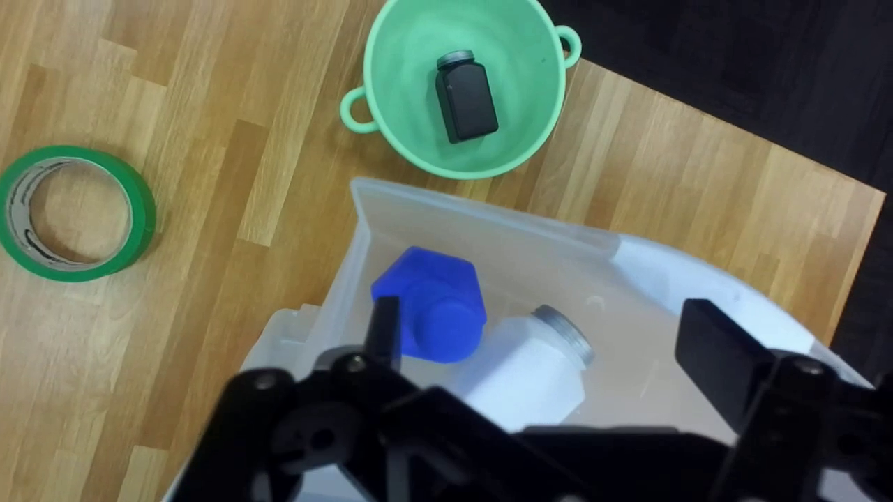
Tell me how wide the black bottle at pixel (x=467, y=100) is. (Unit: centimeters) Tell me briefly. It's about 4.1 cm across.
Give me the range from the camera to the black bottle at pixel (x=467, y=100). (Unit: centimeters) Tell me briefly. Depth: 40.5 cm.
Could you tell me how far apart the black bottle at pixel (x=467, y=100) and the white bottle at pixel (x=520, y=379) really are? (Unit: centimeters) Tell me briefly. The distance is about 27.2 cm.
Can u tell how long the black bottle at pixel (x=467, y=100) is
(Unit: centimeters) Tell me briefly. About 6.9 cm.
